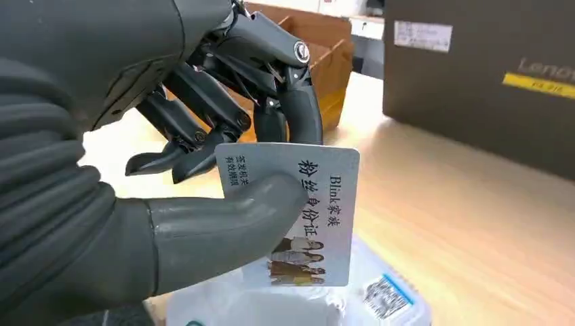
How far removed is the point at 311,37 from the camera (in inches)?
15.49
